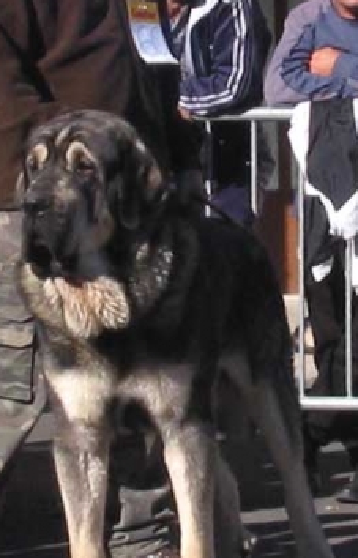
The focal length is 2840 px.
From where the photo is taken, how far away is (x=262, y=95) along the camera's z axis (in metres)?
10.3

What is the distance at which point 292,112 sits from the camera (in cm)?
1024

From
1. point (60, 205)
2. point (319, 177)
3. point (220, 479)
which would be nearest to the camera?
point (60, 205)

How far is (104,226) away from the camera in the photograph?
696 cm

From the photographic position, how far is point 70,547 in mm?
8097

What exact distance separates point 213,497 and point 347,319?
8.97ft

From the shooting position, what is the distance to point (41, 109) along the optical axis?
7.30 metres

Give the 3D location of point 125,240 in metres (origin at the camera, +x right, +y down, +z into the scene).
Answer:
(-0.13, -0.10, 7.08)

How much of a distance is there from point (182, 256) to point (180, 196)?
0.31 m

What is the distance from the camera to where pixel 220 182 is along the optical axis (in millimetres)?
10286

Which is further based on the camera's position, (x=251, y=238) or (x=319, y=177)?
(x=319, y=177)

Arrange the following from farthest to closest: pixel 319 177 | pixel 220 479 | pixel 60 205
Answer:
pixel 319 177 > pixel 220 479 > pixel 60 205

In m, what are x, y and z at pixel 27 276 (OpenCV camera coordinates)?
(-0.38, -0.01, 7.20)

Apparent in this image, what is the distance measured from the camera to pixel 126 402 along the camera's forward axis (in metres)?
7.22

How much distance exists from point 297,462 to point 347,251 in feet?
7.62

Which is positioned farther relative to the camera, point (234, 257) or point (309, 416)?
point (309, 416)

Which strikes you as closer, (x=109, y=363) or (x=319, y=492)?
(x=109, y=363)

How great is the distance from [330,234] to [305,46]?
0.69 meters

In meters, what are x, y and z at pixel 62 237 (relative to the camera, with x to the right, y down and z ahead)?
(-0.28, -0.10, 6.80)

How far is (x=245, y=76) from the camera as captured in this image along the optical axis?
9.96 m

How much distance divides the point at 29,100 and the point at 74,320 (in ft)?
2.10

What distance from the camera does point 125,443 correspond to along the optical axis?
7.85 meters

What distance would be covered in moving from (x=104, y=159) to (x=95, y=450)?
2.63 feet
